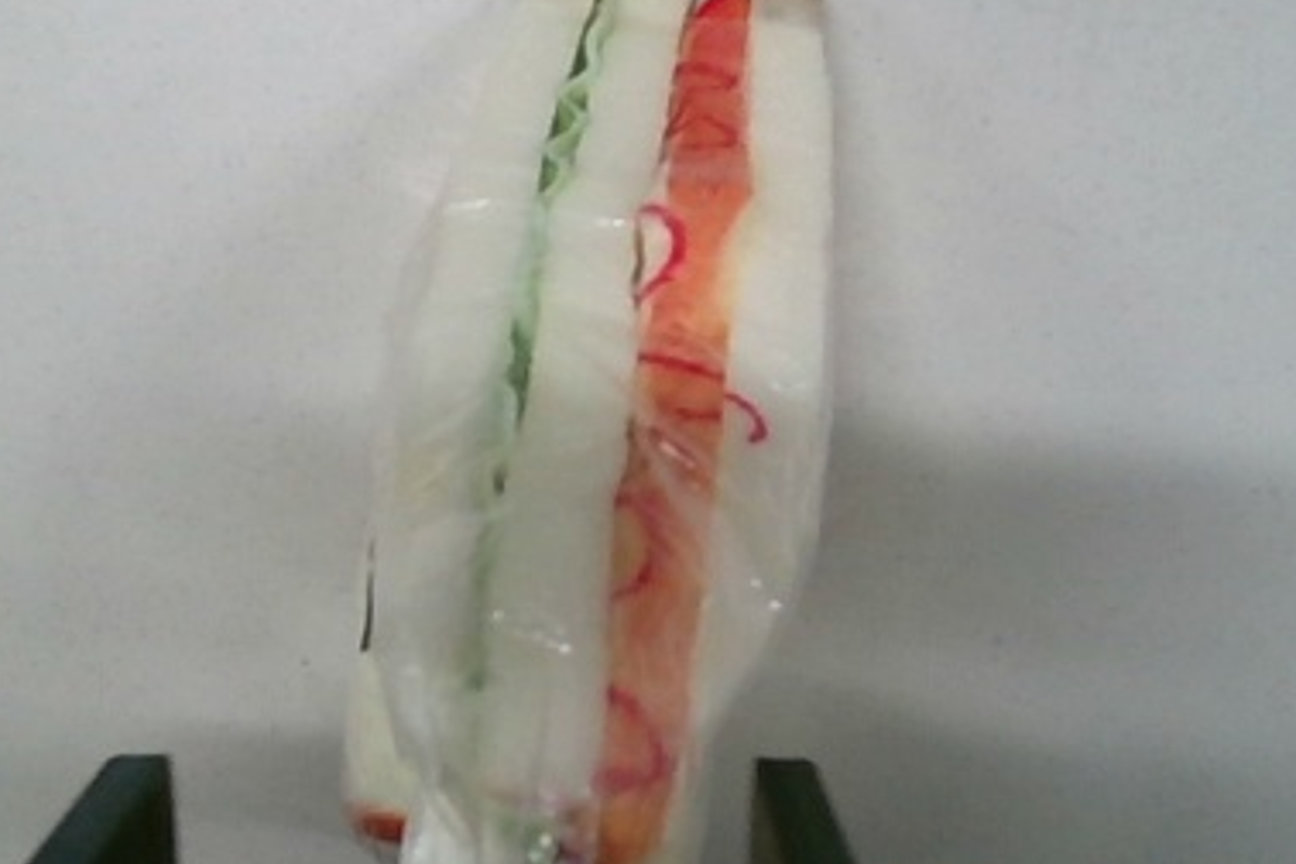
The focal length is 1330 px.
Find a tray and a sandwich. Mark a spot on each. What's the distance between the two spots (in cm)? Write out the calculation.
Tray: at (1174, 224), depth ≈ 21.4 cm
Sandwich: at (608, 468), depth ≈ 14.4 cm
Gap in the image plane ≈ 10.0 cm
Depth gap = 21.4 - 14.4 = 7.0 cm
Total distance = √(gap in the image plane² + depth gap²) = √(10.0² + 7.0²) = 12.2 cm
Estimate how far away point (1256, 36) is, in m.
0.210
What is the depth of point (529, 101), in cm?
18.1
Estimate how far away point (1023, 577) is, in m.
0.223
